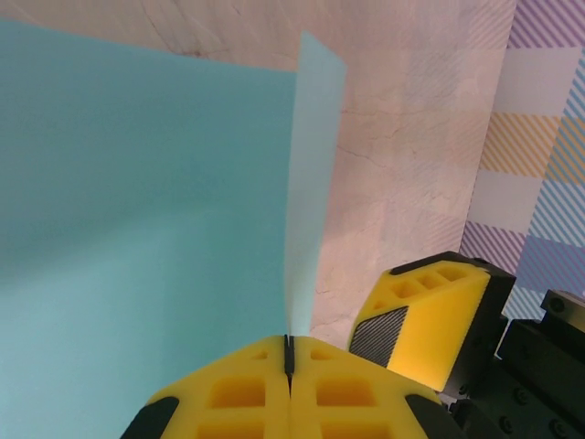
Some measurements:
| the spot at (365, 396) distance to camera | 70 millimetres |
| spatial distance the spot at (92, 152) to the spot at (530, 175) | 592 millimetres |
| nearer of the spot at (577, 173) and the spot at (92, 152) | the spot at (92, 152) |
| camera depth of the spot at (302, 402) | 61 millimetres |
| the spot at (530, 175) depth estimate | 522 millimetres |
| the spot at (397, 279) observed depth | 149 millimetres |
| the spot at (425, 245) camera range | 395 millimetres |
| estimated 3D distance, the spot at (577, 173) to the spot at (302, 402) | 591 millimetres |
